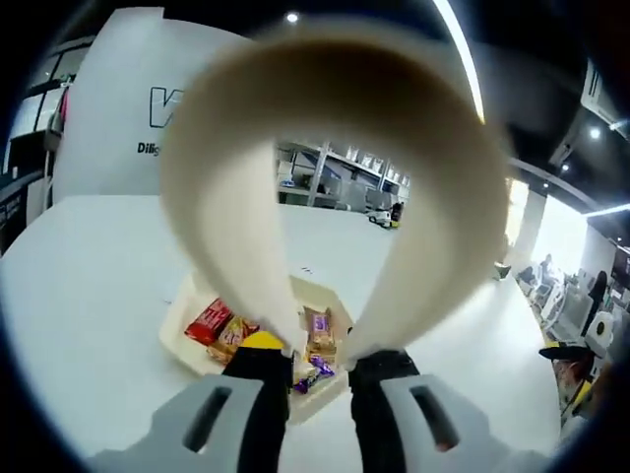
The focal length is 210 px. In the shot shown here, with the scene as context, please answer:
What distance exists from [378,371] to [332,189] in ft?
8.965

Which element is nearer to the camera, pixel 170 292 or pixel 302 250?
pixel 170 292

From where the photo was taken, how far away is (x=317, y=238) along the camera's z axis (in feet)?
1.947

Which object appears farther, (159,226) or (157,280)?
(159,226)

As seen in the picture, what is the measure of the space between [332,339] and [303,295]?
8.6 centimetres

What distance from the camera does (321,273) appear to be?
0.390m

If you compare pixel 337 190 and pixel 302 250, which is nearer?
pixel 302 250

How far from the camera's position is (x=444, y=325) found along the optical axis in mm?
297

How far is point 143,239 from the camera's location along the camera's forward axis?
0.291 metres

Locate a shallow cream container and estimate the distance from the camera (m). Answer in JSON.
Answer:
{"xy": [181, 318], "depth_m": 0.158}

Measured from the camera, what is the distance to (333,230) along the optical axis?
741 millimetres

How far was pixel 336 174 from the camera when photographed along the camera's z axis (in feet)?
10.672

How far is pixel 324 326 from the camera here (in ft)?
0.680

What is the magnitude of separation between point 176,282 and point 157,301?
50 mm

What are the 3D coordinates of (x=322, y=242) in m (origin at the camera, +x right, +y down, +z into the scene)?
(0.008, 0.015, 0.568)

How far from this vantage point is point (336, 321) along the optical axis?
0.218 metres

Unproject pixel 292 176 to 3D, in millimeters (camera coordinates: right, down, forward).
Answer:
(-356, -806, 2688)

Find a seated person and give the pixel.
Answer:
(546, 268)

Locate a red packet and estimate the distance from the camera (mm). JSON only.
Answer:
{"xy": [208, 320], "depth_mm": 168}

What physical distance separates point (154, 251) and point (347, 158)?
2700 mm
